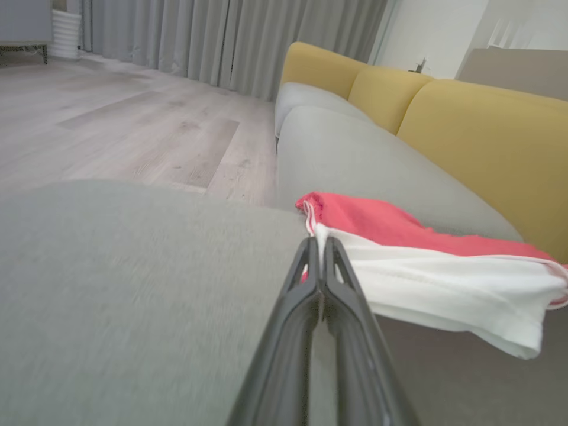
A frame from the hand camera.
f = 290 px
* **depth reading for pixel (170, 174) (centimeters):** 120
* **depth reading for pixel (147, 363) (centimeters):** 16
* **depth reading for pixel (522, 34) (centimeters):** 141
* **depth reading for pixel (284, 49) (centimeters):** 325
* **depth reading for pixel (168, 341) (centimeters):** 18
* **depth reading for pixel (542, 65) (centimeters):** 101
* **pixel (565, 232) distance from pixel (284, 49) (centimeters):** 331
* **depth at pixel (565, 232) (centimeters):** 57
